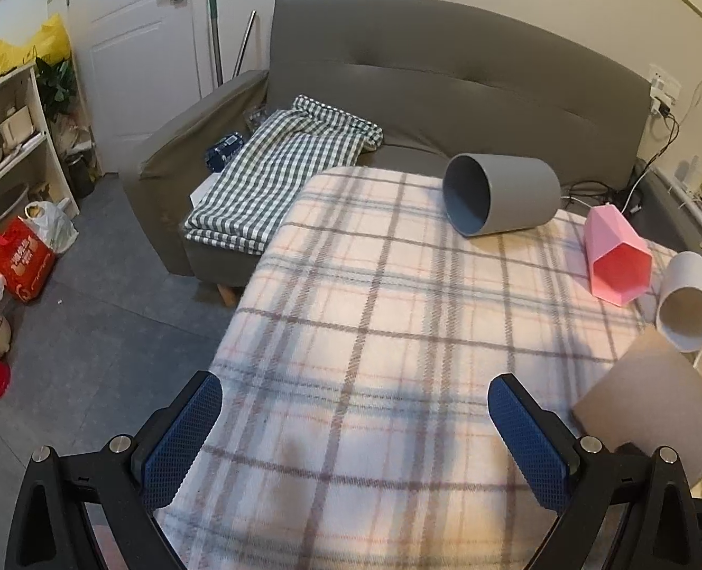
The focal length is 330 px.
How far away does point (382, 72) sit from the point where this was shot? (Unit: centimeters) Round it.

Depth: 74 cm.

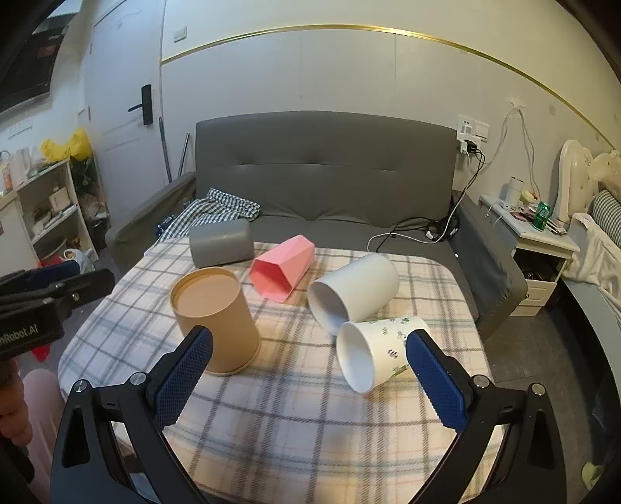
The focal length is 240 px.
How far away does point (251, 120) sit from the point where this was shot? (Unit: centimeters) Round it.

Depth: 86 cm.

